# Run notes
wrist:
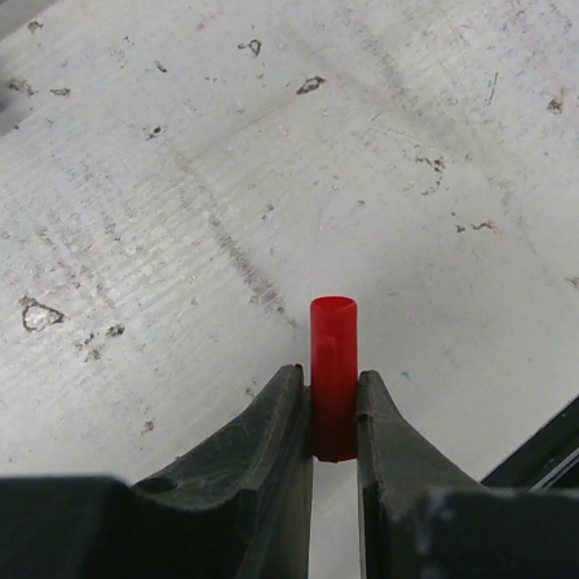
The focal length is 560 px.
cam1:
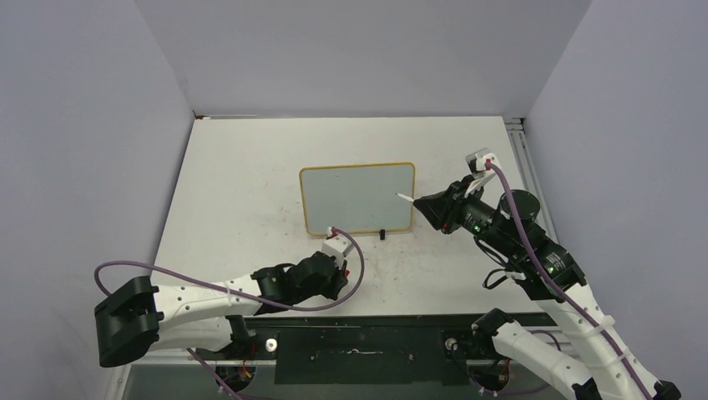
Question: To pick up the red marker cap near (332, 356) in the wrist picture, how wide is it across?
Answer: 10 mm

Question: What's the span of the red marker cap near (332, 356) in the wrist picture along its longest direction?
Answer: 37 mm

